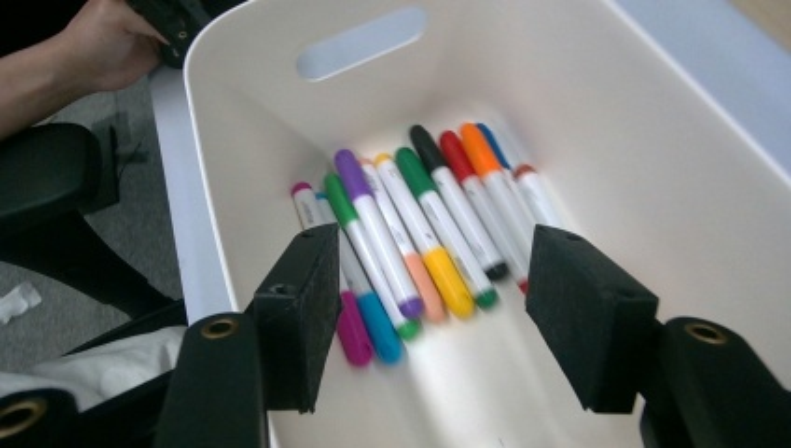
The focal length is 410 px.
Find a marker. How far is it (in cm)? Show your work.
Position in the image: (418, 182)
Opposite edges: (400, 150), (491, 305)
Span in pixels = √((491 − 400)² + (305 − 150)²) = 180 px
True span ≈ 12.7 cm
Distance from the camera = focal length × true span ÷ span in pixels = 410 × 12.7 ÷ 180 = 28.9 cm
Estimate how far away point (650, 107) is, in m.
0.172
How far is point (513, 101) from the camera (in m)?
0.277
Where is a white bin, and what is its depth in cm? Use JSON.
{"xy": [668, 189], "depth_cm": 18.2}
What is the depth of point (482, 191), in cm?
28.5
